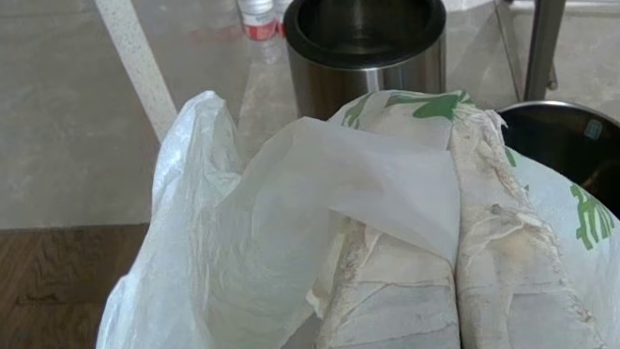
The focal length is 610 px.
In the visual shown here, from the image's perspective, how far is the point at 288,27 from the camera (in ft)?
2.522

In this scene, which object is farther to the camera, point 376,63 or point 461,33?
point 461,33

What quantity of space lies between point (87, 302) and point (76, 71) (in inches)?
21.93

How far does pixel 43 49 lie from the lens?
1348 millimetres

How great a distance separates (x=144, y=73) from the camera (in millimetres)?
772

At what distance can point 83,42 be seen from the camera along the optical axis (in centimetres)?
134.6

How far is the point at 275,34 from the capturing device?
116.6 centimetres

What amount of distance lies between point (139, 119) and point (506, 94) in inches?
26.57

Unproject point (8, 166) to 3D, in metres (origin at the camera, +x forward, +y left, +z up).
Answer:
(1.117, 0.517, 0.015)

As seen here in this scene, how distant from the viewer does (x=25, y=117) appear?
1.199 metres

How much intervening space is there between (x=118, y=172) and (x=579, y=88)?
823 mm

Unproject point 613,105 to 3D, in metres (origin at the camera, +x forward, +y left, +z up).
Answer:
(1.014, -0.537, 0.122)

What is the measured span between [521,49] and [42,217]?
0.903 meters

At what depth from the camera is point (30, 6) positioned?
1475mm

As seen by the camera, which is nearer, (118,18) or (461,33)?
(118,18)

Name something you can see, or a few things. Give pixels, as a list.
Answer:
- trash bag [229,264]

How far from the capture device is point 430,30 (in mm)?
722
